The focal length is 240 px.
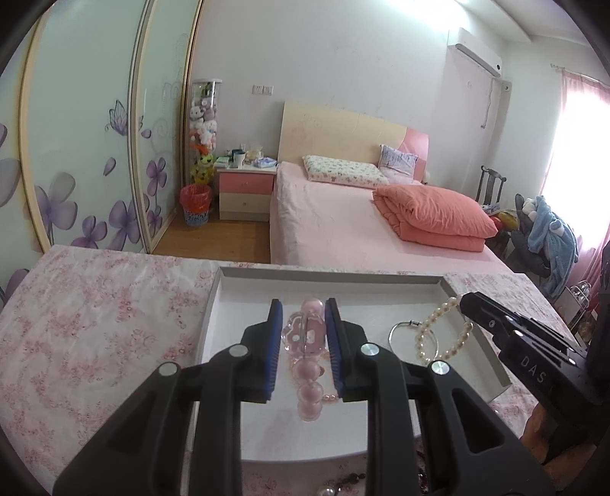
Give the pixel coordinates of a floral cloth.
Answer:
[95,324]

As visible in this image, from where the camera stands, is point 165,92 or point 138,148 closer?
point 138,148

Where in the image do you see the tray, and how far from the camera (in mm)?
(381, 281), 307 mm

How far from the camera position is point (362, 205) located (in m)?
1.452

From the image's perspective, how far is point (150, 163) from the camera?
1.255 meters

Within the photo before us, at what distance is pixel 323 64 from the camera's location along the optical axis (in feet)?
5.189

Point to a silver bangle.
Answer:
[404,332]

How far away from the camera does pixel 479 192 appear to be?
198.4 centimetres

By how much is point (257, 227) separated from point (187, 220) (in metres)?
0.598

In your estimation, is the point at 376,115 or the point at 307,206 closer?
the point at 307,206

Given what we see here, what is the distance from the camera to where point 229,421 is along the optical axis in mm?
46

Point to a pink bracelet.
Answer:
(308,382)

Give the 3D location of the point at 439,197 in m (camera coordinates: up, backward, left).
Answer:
(0.290, -1.140, -0.758)

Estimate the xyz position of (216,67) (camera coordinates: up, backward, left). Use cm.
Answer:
(156.3, -146.0, 75.3)

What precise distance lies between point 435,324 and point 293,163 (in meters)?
1.914

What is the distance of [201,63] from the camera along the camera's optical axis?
1.407 meters

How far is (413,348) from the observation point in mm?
240

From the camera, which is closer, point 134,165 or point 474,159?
point 134,165

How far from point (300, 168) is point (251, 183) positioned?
1.403 feet

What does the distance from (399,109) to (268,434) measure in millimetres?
2495

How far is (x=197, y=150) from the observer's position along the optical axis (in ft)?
5.542
